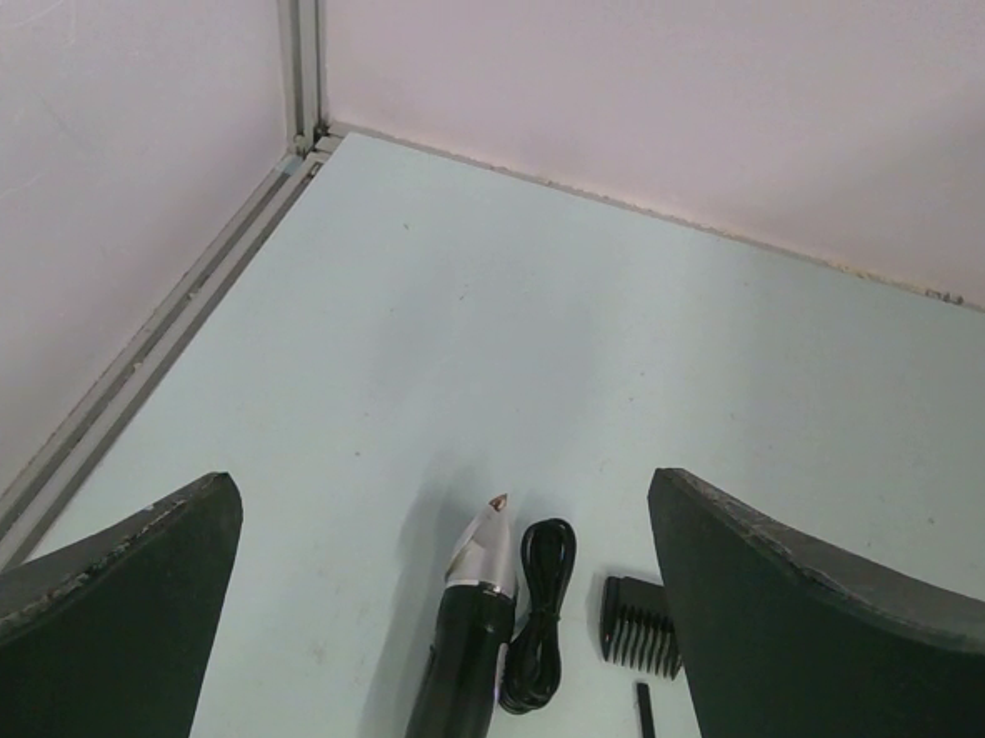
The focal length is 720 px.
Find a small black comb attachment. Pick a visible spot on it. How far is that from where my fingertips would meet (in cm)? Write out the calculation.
Where the fingertips would meet: pixel (442, 492), depth ≈ 14.9 cm
Small black comb attachment: pixel (639, 628), depth ≈ 40.0 cm
Ahead = object depth - fingertip depth = 40.0 - 14.9 = 25.1 cm
Right of the fingertips ≈ 10.7 cm
Down from the fingertips ≈ 10.9 cm
Distance = √(ahead² + right² + down²) = √(25.1² + 10.7² + 10.9²) = 29.4 cm
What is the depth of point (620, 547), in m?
0.440
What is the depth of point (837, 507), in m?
0.479
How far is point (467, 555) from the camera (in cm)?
38.5
